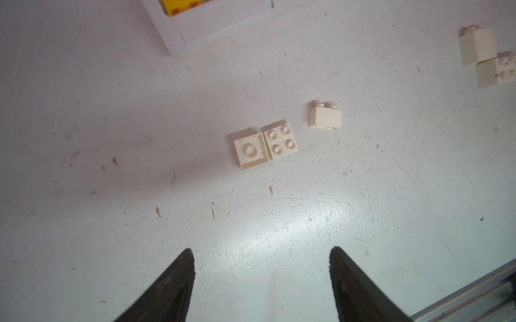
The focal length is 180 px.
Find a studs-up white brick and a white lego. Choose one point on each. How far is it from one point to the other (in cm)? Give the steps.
Studs-up white brick: pixel (325, 116), depth ≈ 20.2 cm
White lego: pixel (250, 145), depth ≈ 19.3 cm
Difference across the image ≈ 8.9 cm
Depth difference = 20.2 - 19.3 = 0.9 cm
Distance = √(difference across the image² + depth difference²) = √(8.9² + 0.9²) = 8.9 cm
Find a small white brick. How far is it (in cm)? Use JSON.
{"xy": [473, 44], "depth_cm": 23.7}
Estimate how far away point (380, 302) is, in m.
0.061
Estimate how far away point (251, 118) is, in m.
0.205
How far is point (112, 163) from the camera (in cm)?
18.3
